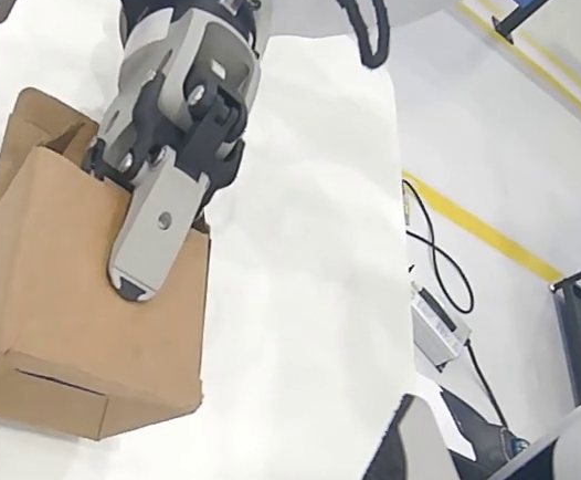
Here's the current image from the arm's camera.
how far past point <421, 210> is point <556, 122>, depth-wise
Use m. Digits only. 1.32
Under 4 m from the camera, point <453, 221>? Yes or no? Yes.
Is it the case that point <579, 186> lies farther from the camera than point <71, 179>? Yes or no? Yes.
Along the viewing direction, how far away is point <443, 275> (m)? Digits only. 1.83
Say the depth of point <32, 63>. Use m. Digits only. 0.36
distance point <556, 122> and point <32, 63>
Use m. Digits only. 3.29
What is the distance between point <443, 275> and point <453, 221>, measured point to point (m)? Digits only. 0.29
